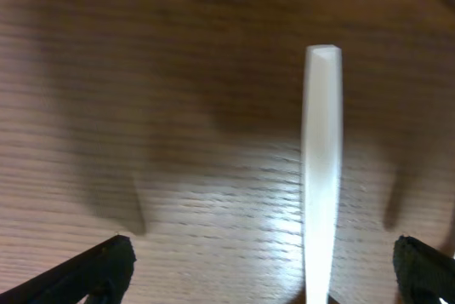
how far is the white plastic utensil seen at (321, 117) off the gripper centerline, left or right? Measure in cm. No need to be exact. Tell me briefly.
Best guess: 2 cm right.
What vertical correction in the tool frame aligns the tool tip with the white plastic utensil seen at (321, 117)? Measure in cm. No need to be exact. Tell me briefly.
The white plastic utensil seen at (321, 117) is 4 cm up.
How far away along the pointing direction is the white plastic utensil seen at (321, 117) from the gripper fingertips? Measure in cm. No need to be exact. Tell me briefly.
The white plastic utensil seen at (321, 117): 1 cm.
